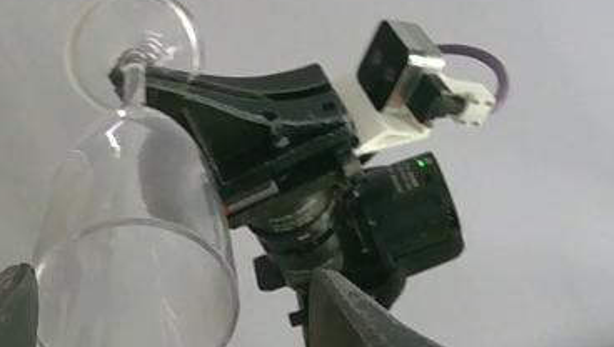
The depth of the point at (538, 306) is 0.894 m.
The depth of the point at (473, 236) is 0.867 m.
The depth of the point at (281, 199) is 0.400 m.
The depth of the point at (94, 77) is 0.353 m.
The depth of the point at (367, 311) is 0.117 m.
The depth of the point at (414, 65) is 0.401 m.
